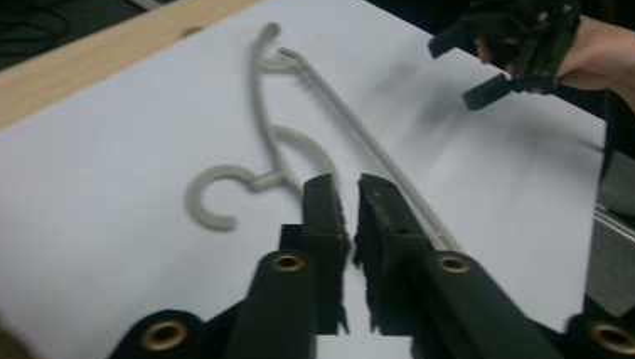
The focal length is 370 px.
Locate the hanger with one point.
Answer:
(312,145)

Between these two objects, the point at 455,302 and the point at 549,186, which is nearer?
the point at 455,302

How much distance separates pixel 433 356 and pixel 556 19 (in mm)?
375

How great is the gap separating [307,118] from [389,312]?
337mm

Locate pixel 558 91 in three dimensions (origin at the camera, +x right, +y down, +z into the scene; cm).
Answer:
(35.4, -12.9, 53.7)

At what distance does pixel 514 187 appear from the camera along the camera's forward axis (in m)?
0.399

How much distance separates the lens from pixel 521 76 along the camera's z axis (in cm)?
33.5

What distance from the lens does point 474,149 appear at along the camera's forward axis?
0.425 metres

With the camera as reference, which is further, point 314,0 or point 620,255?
point 620,255

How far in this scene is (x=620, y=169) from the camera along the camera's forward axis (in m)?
1.494

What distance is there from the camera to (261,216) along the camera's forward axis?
31.7 cm

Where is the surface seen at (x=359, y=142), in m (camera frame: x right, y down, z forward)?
(0.046, -0.040, 0.398)

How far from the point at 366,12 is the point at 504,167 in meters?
0.322

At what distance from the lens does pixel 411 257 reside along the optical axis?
0.256 feet

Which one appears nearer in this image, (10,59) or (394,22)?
(394,22)

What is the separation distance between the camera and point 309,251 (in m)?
0.080

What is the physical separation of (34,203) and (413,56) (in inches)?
18.59

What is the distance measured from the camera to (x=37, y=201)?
0.288 metres
